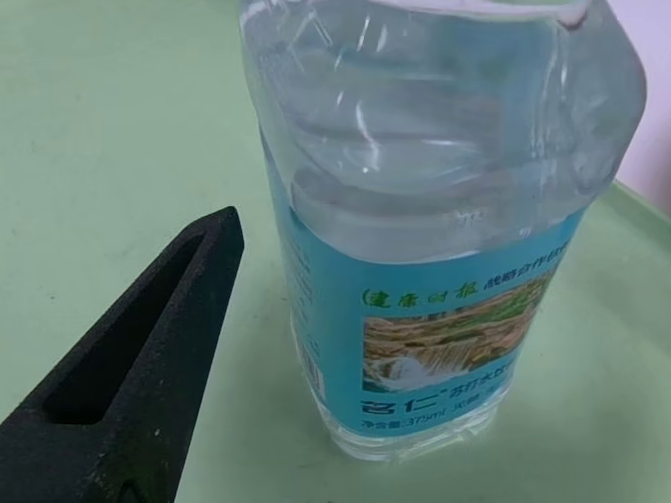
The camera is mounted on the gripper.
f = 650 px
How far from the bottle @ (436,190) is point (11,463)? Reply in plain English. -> approx 6.1 cm
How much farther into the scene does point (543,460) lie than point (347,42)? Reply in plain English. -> Point (543,460) is farther by 9.8 cm.
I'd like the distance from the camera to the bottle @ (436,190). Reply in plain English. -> The depth is 9.4 cm.
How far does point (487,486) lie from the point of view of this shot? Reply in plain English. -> Looks like 18.2 cm.
